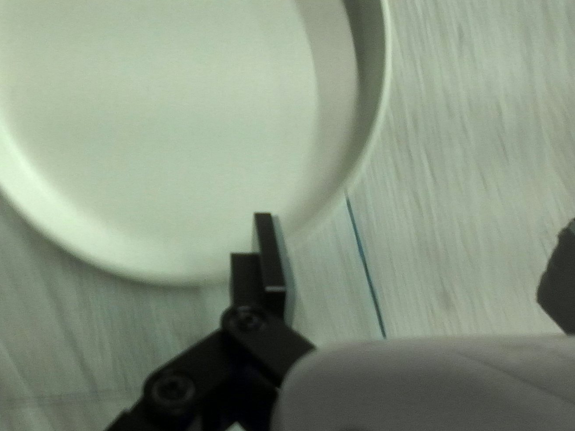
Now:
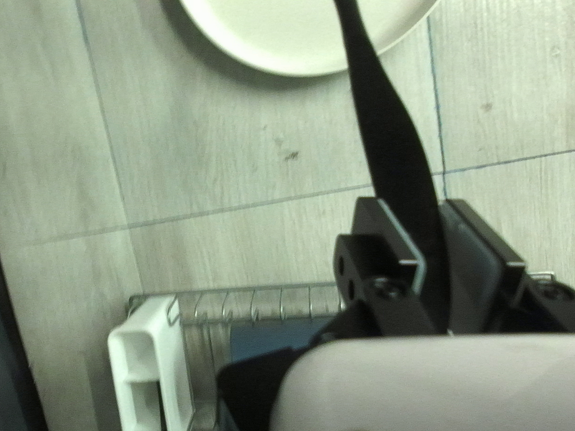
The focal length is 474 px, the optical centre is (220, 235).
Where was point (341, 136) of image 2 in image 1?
hidden
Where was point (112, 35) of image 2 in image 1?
out of view
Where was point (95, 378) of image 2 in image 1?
out of view
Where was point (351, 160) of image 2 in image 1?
hidden
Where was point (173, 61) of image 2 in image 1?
[32, 236]
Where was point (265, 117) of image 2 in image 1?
[155, 301]
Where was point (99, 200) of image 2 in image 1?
out of view
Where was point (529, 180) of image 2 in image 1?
hidden
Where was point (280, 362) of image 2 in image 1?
on the gripper
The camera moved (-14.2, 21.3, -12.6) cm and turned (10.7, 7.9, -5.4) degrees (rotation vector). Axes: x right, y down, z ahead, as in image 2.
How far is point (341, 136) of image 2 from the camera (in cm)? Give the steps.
Match in image 1: hidden, so can't triangulate
Depth by eye ≈ 43.4 cm
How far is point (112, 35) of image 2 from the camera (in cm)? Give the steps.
Match in image 1: out of view, so can't triangulate
Depth by eye ≈ 45.3 cm
